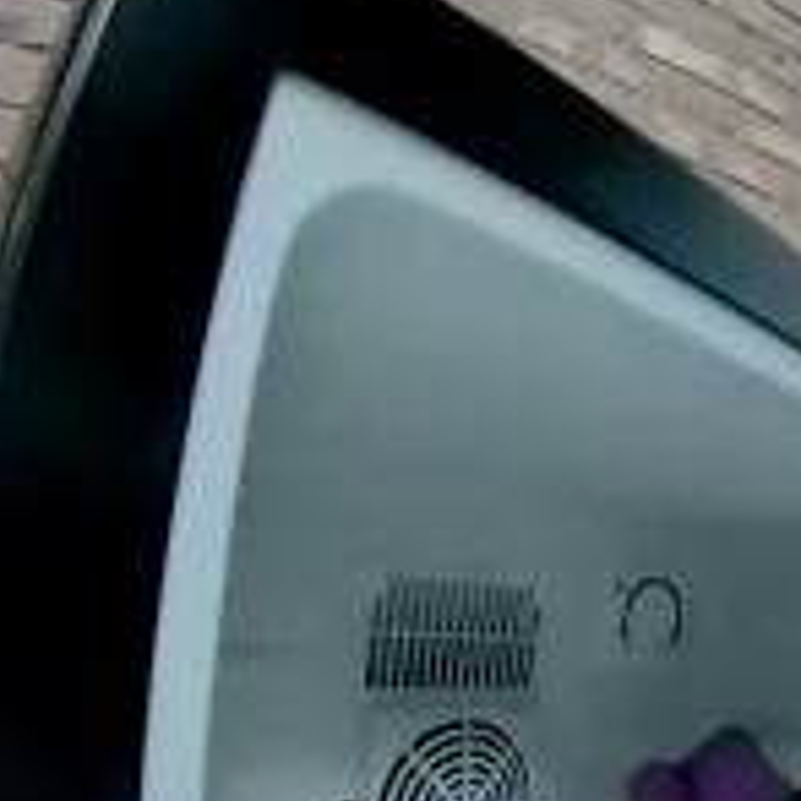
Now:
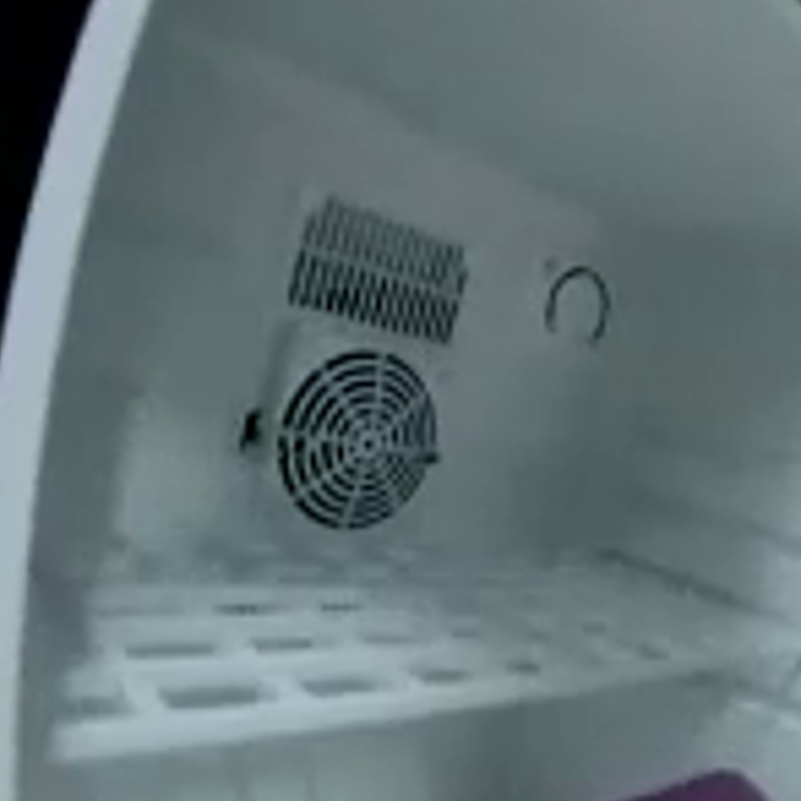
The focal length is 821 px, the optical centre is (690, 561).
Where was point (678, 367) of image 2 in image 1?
[763, 663]
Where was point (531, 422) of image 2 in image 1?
[622, 744]
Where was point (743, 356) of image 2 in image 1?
out of view
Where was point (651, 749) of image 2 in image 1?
out of view
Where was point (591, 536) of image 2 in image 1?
out of view
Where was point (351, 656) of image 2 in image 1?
out of view
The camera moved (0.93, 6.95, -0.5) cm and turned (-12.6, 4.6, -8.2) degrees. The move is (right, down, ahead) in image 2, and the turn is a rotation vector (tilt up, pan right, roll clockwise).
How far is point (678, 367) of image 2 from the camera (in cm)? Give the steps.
Same point in image 1: (763, 663)
Lens distortion: small
Corrected for the turn = (763, 663) rotated by (12.6, -4.6, 8.2) degrees = (694, 487)
Parallax in y = 487 - 367 = 120 px
Pixels from centre = 487 - 561 = -74 px
Depth = (focal length * move down - pixels from centre * move ahead) / parallax = (821 * 6.95 - (-74) * (-0.5)) / 120 = (5705.95 - 37) / 120 = 5668.95 / 120 = 47.2 cm
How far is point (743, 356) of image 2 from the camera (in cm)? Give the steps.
Same point in image 1: out of view, so can't triangulate
Depth by eye ≈ 44.1 cm
